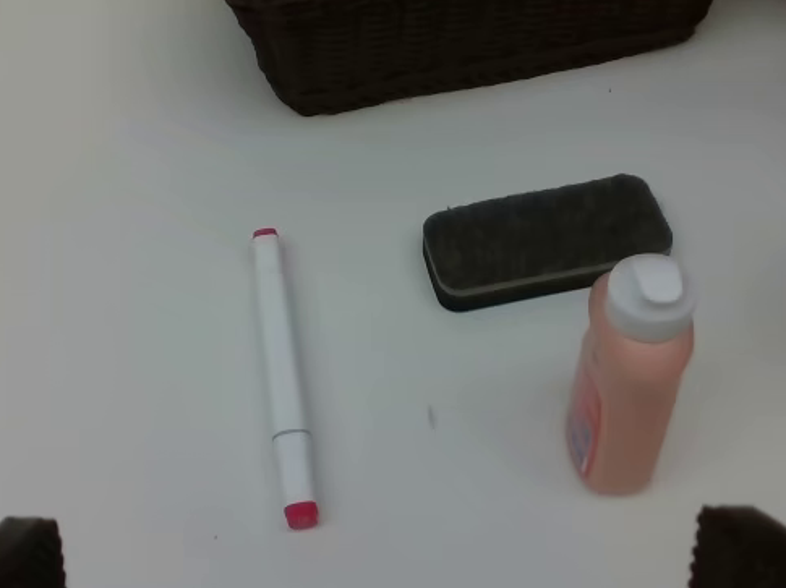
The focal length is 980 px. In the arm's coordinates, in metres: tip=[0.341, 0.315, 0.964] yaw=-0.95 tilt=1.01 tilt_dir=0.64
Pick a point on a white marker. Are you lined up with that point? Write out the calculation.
White marker: pixel (282, 381)
Spot straight below the gripper: below the picture
Gap right in the picture ≈ -0.035 m
Gap up in the picture ≈ 0.165 m
Picture right, in the arm's axes = (cos(yaw), sin(yaw)) = (cos(-0.95), sin(-0.95)) = (0.582, -0.813)
Picture up, in the arm's axes = (-sin(yaw), cos(yaw)) = (0.813, 0.582)
Move = gap right * picture right + gap up * picture up = -0.035 * (0.582, -0.813) + 0.165 * (0.813, 0.582) = (0.114, 0.124) m
Goal = tip + move = (0.341, 0.315) + (0.114, 0.124) = (0.455, 0.439) m
Length of the move = sqrt(0.114^2 + 0.124^2) = 0.168 m
Lined up (within 0.02 m)? 0.168 >= 0.02, so no
